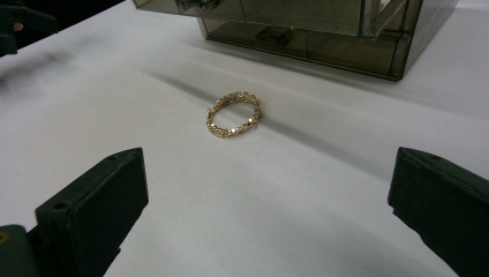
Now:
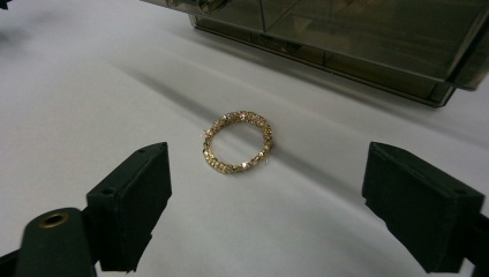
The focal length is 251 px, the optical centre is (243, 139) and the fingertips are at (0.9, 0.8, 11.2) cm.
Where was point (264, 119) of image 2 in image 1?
[255, 96]
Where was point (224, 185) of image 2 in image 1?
[221, 145]
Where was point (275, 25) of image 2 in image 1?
[253, 15]
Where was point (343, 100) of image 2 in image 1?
[322, 82]
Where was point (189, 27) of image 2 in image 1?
[201, 38]
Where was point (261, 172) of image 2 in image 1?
[251, 135]
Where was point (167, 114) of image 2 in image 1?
[180, 101]
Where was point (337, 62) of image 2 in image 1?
[317, 55]
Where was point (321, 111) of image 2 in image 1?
[303, 90]
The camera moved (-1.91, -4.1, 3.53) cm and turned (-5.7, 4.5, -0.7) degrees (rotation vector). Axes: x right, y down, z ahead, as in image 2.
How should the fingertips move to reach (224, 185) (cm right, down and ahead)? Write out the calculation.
Match in image 1: (221, 145)
Lens distortion: small
Corrected for the turn = (221, 145) rotated by (5.7, -4.5, 0.7) degrees = (201, 120)
Disparity in y = 120 - 185 = -65 px
Pixels from centre = 120 - 139 = -19 px
Depth = (focal length * move down - pixels from centre * move ahead) / disparity = (251 * (-4.1) - (-19) * 3.53) / (-65) = (-1029.1 - (-67.07)) / (-65) = -962.03 / (-65) = 14.8 cm
Right of the camera = (x - centre x) * depth / focal length = (224 - 243) * 14.8 / 251 = -1.1 cm
Down from the camera = (y - centre y) * depth / focal length = (185 - 139) * 14.8 / 251 = 2.7 cm
Offset = (right, down, depth) - fingertips = (-1.1, 2.7, 14.8) - (0.9, 0.8, 11.2) = (-2.0, 1.9, 3.6) cm
Between the fingers? no
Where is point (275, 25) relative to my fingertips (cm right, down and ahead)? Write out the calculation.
Match in image 1: (253, 15)
Lens distortion: small
Corrected for the turn = (253, 15) rotated by (5.7, -4.5, 0.7) degrees = (235, -18)
Disparity in y = -18 - 25 = -43 px
Pixels from centre = -18 - 139 = -157 px
Depth = (focal length * move down - pixels from centre * move ahead) / disparity = (251 * (-4.1) - (-157) * 3.53) / (-43) = (-1029.1 - (-554.21)) / (-43) = -474.89 / (-43) = 11.0 cm
Right of the camera = (x - centre x) * depth / focal length = (275 - 243) * 11.0 / 251 = 1.4 cm
Down from the camera = (y - centre y) * depth / focal length = (25 - 139) * 11.0 / 251 = -5.0 cm
Offset = (right, down, depth) - fingertips = (1.4, -5.0, 11.0) - (0.9, 0.8, 11.2) = (0.5, -5.8, -0.2) cm
Between the fingers? no
